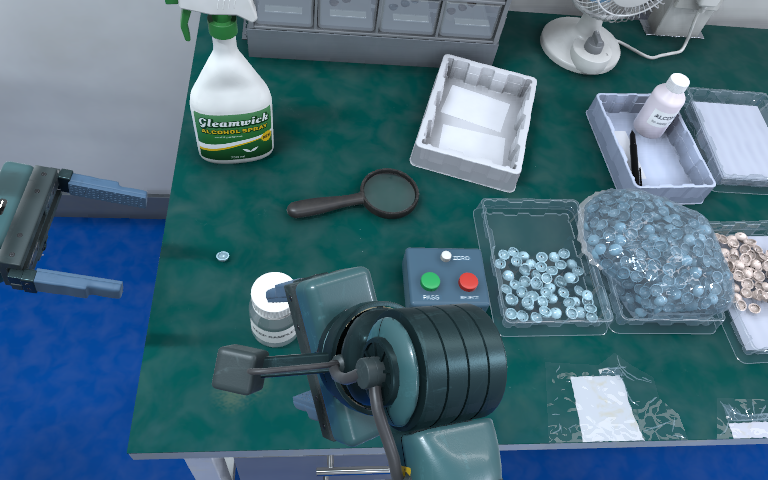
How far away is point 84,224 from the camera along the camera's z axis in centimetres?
166.2

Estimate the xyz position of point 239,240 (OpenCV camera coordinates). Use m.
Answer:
(-0.190, 0.001, 0.815)

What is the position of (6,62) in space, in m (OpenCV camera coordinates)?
(-0.761, -0.358, 1.249)

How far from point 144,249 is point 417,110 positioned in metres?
0.98

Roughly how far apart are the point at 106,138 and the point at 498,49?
0.92 meters

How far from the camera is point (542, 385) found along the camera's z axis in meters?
0.75

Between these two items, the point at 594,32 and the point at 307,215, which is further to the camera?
the point at 594,32

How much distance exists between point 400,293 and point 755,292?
490 mm

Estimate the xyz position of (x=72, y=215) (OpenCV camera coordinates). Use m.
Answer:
(-0.836, -0.066, 1.663)

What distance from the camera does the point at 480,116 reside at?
993 mm

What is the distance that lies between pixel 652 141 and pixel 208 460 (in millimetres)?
843

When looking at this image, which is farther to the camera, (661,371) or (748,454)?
(748,454)

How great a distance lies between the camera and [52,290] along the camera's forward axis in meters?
0.58

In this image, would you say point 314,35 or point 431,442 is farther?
point 314,35

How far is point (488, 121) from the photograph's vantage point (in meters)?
0.99

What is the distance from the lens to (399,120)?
97.1 cm

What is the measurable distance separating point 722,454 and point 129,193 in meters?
1.52

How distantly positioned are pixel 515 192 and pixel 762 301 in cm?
36.8

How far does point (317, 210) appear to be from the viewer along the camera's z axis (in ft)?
2.75

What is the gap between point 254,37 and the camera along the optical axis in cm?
97.8

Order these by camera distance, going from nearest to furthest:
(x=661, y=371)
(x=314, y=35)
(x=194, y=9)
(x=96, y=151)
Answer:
(x=194, y=9) < (x=661, y=371) < (x=314, y=35) < (x=96, y=151)

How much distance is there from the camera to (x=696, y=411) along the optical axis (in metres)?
0.76

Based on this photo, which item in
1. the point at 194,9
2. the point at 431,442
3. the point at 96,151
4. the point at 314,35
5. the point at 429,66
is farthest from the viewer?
the point at 96,151
